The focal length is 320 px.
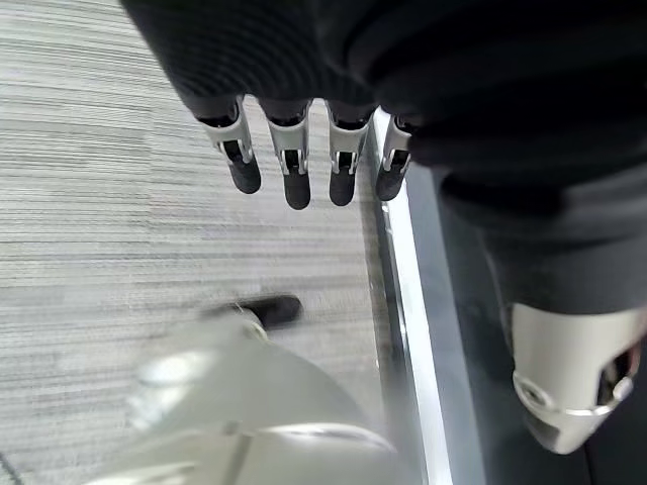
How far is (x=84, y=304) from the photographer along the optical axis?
0.511 meters

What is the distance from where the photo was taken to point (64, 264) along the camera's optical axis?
51.2cm

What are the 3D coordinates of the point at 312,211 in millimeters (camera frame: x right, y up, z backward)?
(-37, 101, -651)

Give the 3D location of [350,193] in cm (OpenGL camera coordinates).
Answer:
(1.2, 4.1, -19.0)

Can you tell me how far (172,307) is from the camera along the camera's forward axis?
543 mm

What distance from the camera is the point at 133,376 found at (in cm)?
51.1

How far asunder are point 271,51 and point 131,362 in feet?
1.916

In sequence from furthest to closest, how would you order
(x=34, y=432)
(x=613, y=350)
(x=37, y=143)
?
1. (x=37, y=143)
2. (x=34, y=432)
3. (x=613, y=350)

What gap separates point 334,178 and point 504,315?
13.0 cm

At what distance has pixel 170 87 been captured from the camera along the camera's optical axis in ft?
2.047

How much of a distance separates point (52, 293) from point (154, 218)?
190 mm

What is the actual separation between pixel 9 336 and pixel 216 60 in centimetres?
63.5

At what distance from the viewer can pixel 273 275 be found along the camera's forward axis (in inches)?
23.59

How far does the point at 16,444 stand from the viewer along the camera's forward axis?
0.452 m

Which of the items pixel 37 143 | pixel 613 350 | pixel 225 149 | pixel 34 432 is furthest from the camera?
pixel 37 143

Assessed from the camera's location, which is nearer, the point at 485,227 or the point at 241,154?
the point at 485,227

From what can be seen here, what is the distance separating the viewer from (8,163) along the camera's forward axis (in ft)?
1.692

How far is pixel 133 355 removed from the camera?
516 mm

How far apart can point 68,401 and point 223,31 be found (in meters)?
0.623

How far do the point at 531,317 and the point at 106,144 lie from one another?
0.701m

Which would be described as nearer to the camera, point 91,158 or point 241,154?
point 241,154

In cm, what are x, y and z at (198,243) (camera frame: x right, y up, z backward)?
(-24.0, 3.2, -57.5)

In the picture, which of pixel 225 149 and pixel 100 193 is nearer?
pixel 225 149
